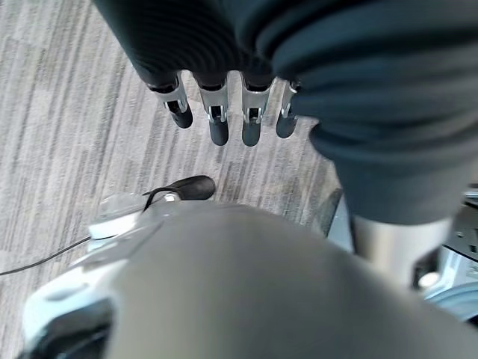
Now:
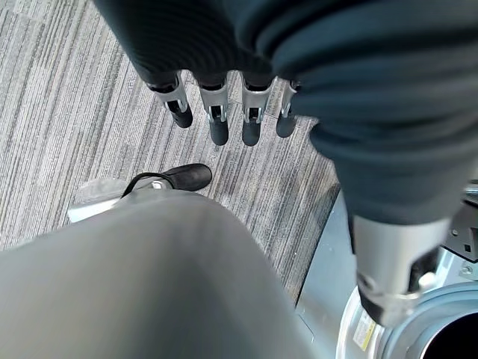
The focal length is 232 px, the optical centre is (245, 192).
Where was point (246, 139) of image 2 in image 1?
on the gripper
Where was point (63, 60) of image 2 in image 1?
[64, 83]
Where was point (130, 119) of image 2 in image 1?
[133, 136]
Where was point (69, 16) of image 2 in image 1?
[68, 40]
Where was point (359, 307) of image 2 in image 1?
hidden
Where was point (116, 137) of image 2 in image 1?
[120, 153]
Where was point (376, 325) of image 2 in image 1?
hidden
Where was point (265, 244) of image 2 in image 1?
hidden
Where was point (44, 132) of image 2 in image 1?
[49, 152]
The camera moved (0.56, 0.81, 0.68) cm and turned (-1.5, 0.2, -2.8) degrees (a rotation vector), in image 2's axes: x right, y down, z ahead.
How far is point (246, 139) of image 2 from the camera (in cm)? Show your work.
Same point in image 1: it moves with the camera, so can't triangulate
Depth by eye ≈ 20.3 cm
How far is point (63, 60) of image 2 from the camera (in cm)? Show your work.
Same point in image 1: (64, 83)
Lens distortion: small
Corrected for the turn = (64, 83) rotated by (1.5, -0.2, 2.8) degrees = (66, 66)
Parallax in y = 66 − 60 = 6 px, too small to triangulate
Depth by eye ≈ 48.6 cm
